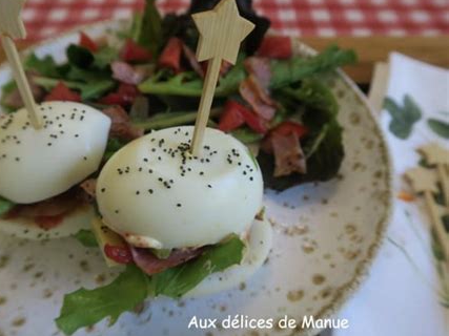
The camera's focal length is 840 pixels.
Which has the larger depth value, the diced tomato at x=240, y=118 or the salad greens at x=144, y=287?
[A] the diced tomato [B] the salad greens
A
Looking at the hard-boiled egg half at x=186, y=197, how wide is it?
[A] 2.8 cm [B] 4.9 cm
B
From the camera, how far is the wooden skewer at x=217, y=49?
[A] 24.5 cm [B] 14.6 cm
A
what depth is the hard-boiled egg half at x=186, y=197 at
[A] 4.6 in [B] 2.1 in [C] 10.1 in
C
